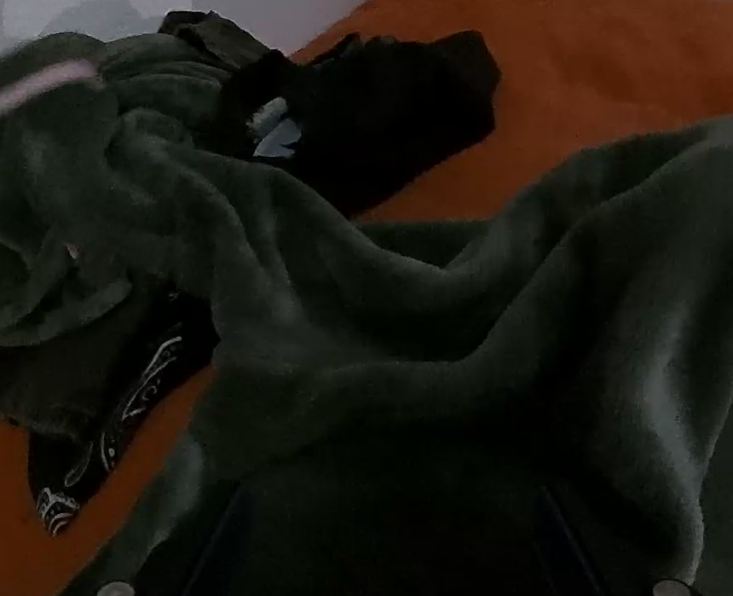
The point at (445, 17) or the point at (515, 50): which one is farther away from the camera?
The point at (445, 17) is further.

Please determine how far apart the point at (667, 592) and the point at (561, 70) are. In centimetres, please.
Roughly 43.9 cm in a straight line.

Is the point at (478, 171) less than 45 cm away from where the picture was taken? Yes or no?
yes

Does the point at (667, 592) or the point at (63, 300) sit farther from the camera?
the point at (63, 300)

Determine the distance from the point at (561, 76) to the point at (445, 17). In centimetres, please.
Roughly 21.0 cm in a straight line.

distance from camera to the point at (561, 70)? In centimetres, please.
40.9 cm from the camera.

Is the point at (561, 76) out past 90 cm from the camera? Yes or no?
no

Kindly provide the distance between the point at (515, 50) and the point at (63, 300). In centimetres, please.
About 45.0 cm.

